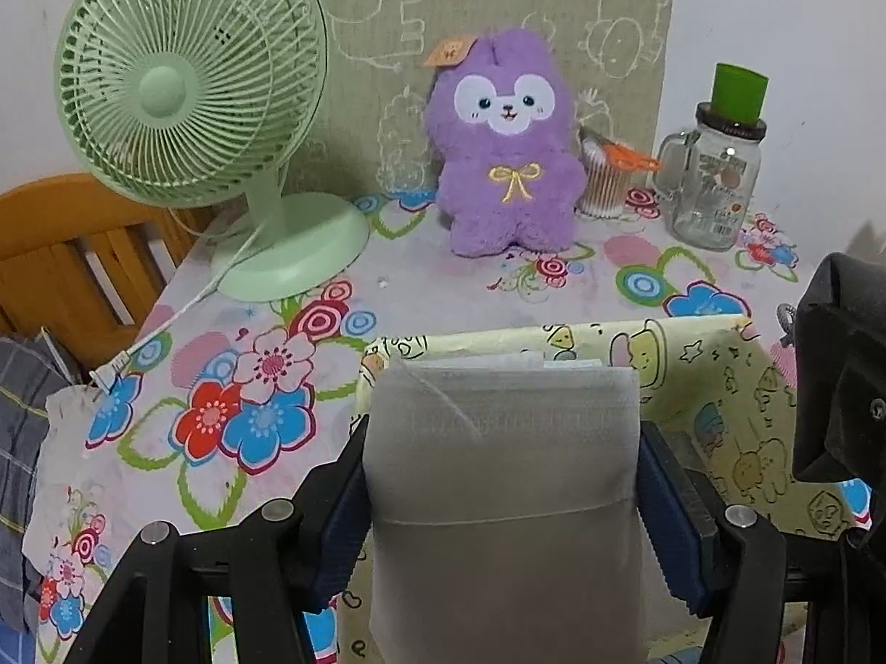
Scanning the picture left to right like English text, which would you reach first, the green desk fan or the white pouch?
the green desk fan

If the robot must push one through a tight opening, which is the riskier choice, the purple plush or the white pouch?
the purple plush

Moving straight from the camera at a steady speed, which of the purple plush or the white pouch would be reached sooner?
the white pouch

Splitting the image down the middle, would the left piece hold less or more of the green desk fan than the right piece?
more

If a printer prints this photo starting from its bottom edge, which of the white pouch or the green desk fan gets printed first?
the white pouch

A snug case is made for the purple plush and another for the white pouch. Which case should the gripper reach for to store the purple plush, the smaller box or the bigger box?
the bigger box

